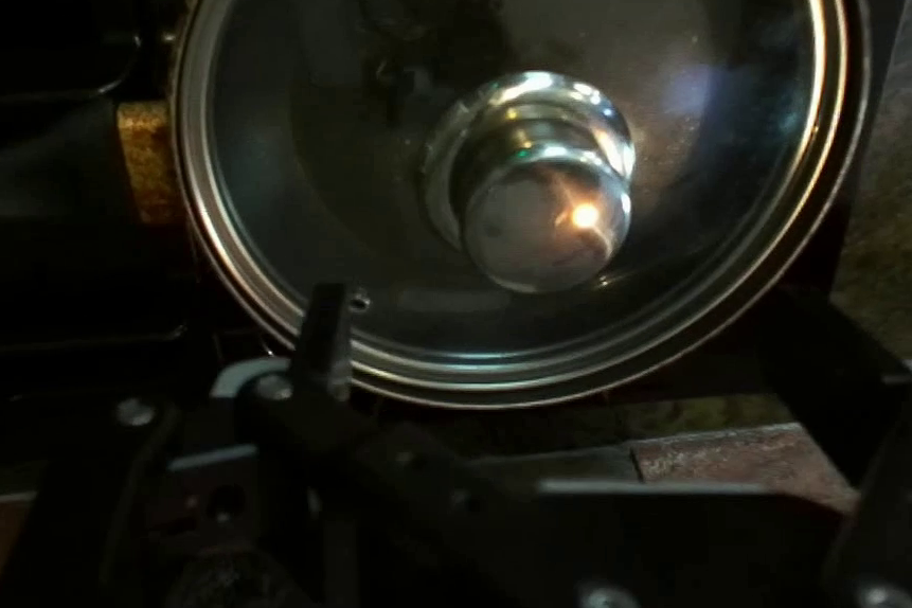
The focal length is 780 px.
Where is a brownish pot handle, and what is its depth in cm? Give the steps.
Location: (145, 162)
Endpoints: (139, 101), (159, 225)
Apparent size = sqrt((159 - 139)^2 + (225 - 101)^2) = 126 px
Actual size: about 3.8 cm
Distance from the camera = focal length * actual size / apparent size = 780 * 3.8 / 126 = 23.5 cm
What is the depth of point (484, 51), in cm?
22.7
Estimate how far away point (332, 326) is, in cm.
13.5
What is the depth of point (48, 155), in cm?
22.6
